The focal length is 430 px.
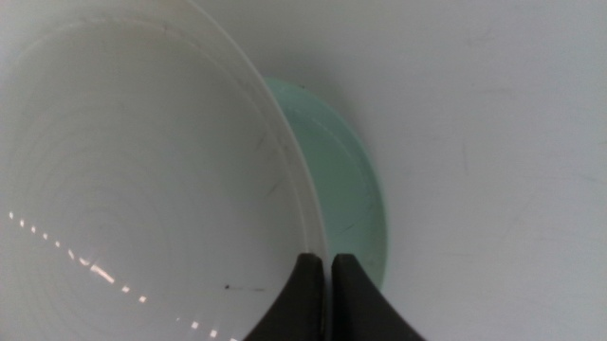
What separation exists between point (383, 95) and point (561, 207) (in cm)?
11.0

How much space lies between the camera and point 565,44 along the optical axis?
223 millimetres

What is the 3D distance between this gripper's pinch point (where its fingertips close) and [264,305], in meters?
0.030

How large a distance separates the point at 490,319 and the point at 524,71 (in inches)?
5.20

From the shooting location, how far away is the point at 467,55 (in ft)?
0.778

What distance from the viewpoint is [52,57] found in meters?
0.141

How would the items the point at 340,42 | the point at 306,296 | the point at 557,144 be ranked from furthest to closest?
the point at 340,42
the point at 557,144
the point at 306,296

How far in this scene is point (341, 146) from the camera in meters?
0.255

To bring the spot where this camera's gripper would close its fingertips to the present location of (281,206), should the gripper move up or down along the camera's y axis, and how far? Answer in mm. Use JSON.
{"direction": "up", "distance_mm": 20}

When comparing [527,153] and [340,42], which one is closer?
[527,153]

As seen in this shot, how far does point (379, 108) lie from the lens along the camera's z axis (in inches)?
9.81

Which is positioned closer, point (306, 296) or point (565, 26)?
point (306, 296)

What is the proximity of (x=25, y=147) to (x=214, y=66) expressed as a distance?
7.1 centimetres

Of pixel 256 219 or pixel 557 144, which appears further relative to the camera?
pixel 557 144

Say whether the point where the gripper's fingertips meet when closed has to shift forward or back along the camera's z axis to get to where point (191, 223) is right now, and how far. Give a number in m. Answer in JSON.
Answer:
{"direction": "forward", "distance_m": 0.019}

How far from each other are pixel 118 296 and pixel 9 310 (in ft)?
0.138

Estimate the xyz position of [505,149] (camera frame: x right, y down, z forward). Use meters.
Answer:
(0.107, -0.011, 0.228)

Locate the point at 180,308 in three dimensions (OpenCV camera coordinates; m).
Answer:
(-0.041, 0.046, 0.142)

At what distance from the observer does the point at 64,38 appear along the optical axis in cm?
14.0

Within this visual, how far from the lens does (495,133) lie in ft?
0.754

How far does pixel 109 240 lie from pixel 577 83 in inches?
8.99

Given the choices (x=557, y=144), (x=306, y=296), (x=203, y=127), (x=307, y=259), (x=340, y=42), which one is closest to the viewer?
(x=306, y=296)

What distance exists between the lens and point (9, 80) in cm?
14.4

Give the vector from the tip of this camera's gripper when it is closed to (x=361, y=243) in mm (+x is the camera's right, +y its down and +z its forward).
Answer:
(27, 11, 129)

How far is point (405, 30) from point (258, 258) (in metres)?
0.171

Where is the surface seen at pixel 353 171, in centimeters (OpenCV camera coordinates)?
(2.9, 0.1, 25.2)

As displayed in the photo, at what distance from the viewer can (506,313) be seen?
22.5 centimetres
